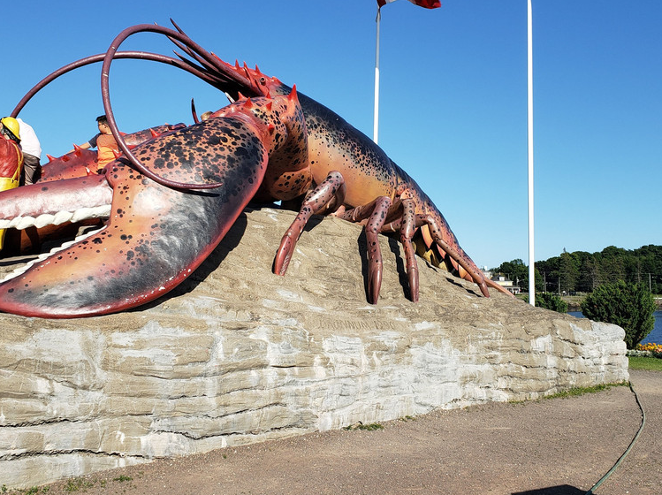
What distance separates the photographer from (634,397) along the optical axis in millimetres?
8588

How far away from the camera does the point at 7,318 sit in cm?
428

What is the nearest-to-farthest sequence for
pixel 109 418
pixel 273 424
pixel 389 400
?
pixel 109 418 < pixel 273 424 < pixel 389 400

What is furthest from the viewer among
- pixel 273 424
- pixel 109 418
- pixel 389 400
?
pixel 389 400

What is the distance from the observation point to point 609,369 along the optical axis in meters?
9.37

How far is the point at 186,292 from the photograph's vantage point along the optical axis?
540 cm

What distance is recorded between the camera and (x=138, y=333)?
4.66 meters

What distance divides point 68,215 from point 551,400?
644 cm

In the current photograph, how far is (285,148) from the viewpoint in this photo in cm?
683

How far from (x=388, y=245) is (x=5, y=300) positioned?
16.5ft

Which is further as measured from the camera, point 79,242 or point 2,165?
point 2,165

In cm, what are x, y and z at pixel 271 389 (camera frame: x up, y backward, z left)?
(-125, -537, 52)

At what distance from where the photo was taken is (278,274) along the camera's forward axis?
6.31 metres

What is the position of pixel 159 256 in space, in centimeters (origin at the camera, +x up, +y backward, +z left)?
(-7, -492, 140)

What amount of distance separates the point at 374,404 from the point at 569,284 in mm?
64160

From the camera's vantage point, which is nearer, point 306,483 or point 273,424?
point 306,483

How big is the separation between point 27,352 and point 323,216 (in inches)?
177

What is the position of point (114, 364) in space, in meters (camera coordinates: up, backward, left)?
(-0.86, -4.51, 1.60)

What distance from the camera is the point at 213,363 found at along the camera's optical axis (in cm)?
494

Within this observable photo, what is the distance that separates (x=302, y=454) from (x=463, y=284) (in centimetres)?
452

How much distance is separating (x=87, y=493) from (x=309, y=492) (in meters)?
1.52

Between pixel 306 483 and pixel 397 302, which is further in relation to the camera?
pixel 397 302

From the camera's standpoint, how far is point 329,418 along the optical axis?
19.3 ft
